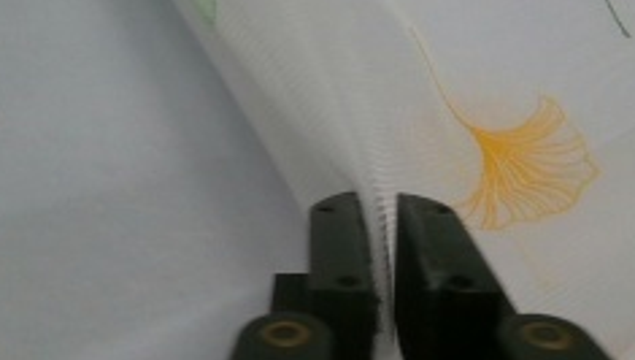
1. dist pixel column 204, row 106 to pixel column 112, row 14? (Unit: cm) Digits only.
3.3
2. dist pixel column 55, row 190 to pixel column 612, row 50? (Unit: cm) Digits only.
16.7
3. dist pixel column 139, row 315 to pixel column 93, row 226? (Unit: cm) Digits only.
2.2
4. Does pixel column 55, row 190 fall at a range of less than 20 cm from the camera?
yes
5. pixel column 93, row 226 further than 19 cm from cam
no
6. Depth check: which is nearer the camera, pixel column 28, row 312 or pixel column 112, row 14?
pixel column 28, row 312
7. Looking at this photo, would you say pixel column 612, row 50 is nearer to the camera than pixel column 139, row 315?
no
